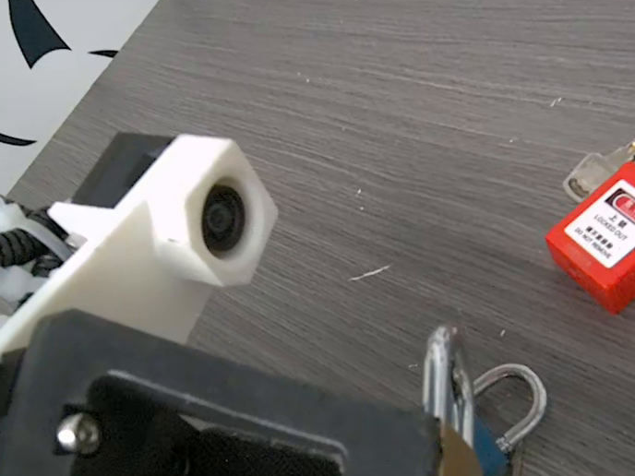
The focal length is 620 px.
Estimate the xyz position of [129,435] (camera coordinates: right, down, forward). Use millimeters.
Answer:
(-36, 36, 119)

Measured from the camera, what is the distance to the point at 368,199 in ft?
1.164

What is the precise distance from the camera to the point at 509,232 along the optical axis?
0.290 meters

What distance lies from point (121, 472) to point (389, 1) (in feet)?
1.317

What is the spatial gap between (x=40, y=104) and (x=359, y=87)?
41.4cm

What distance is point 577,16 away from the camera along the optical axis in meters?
0.349

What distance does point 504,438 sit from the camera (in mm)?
222

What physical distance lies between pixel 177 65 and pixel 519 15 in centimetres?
30.9

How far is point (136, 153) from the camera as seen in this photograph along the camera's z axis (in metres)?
0.190

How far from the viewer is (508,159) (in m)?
0.317

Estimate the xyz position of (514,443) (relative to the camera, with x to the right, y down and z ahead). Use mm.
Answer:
(76, 74, 222)

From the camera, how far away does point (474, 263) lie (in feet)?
0.951

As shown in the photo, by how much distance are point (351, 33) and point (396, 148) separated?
12.8 cm

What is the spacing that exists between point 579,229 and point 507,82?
0.415 ft

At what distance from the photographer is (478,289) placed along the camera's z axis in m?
0.281

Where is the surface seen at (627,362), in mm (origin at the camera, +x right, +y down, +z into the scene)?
(119, 45, 223)

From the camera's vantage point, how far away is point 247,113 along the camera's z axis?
47.5 centimetres
